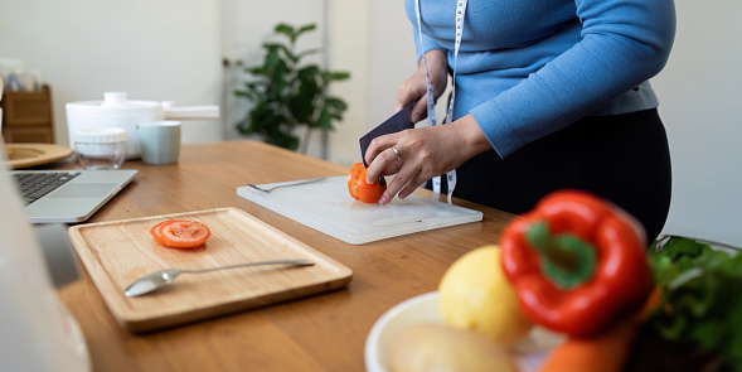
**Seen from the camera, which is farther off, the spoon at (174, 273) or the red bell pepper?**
spoon

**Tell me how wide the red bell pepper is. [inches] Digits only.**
3.4

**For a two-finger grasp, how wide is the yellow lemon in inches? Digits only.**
2.8

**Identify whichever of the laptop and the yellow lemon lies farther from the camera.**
laptop

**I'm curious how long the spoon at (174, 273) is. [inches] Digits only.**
6.5

